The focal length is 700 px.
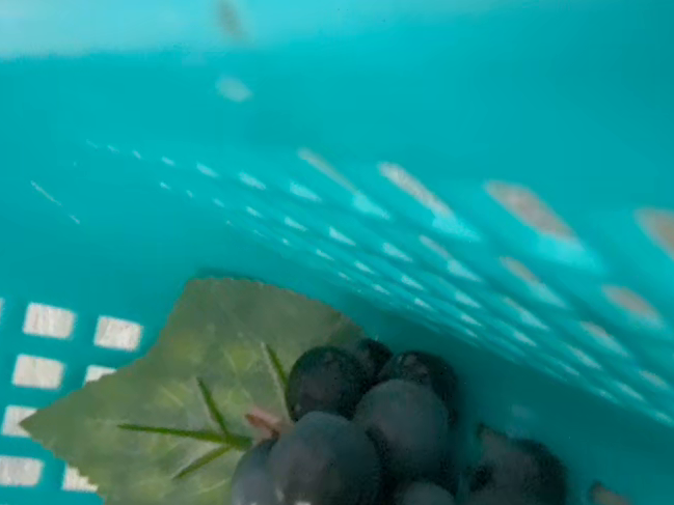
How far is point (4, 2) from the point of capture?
0.089 meters

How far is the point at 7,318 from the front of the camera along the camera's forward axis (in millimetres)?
155

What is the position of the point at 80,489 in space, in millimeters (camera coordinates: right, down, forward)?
(-59, 53, 173)

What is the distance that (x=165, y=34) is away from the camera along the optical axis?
6.0 centimetres

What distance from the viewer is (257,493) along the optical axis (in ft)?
0.391

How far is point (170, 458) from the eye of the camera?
157 mm

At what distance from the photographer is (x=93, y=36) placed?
70 mm

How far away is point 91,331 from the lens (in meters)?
0.164

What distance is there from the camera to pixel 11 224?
15.0cm

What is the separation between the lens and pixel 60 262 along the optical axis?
0.514ft
